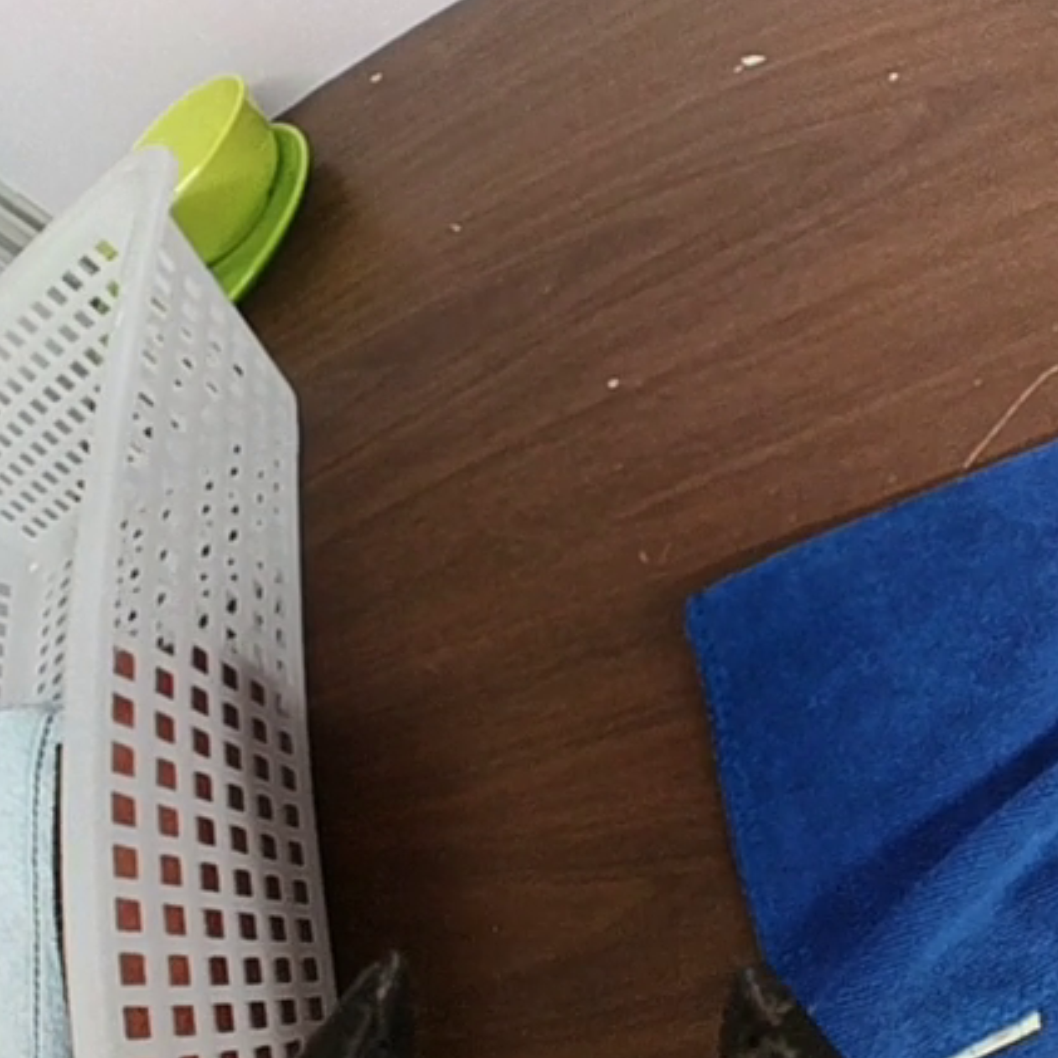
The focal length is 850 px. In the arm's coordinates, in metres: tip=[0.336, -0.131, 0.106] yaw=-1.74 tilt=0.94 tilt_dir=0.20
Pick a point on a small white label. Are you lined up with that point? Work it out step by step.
Small white label: pixel (1014, 1034)
Going straight down, the gripper lands at: (753, 967)
Gap right in the image ~ 0.057 m
Gap up in the image ~ -0.020 m
Image right, in the arm's axes = (cos(yaw), sin(yaw)) = (cos(-1.74), sin(-1.74)) = (-0.168, -0.986)
Image up, in the arm's axes = (-sin(yaw), cos(yaw)) = (0.986, -0.168)
Move = gap right * image right + gap up * image up = 0.057 * (-0.168, -0.986) + (-0.020) * (0.986, -0.168) = (-0.029, -0.053) m
New position = tip + move = (0.336, -0.131) + (-0.029, -0.053) = (0.307, -0.184) m
Distance to move = sqrt((-0.029)**2 + (-0.053)**2) = 0.060 m
Lined up (within 0.02 m)? 0.060 >= 0.02, so no
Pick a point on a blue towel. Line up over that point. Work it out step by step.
Blue towel: pixel (1029, 704)
Going straight down, the gripper lands at: (753, 967)
Gap right in the image ~ 0.067 m
Gap up in the image ~ 0.050 m
Image right, in the arm's axes = (cos(yaw), sin(yaw)) = (cos(-1.74), sin(-1.74)) = (-0.168, -0.986)
Image up, in the arm's axes = (-sin(yaw), cos(yaw)) = (0.986, -0.168)
Move = gap right * image right + gap up * image up = 0.067 * (-0.168, -0.986) + 0.050 * (0.986, -0.168) = (0.038, -0.074) m
New position = tip + move = (0.336, -0.131) + (0.038, -0.074) = (0.374, -0.205) m
Distance to move = sqrt(0.038**2 + (-0.074)**2) = 0.083 m
Lined up to begin with (within 0.02 m)? 0.083 >= 0.02, so no
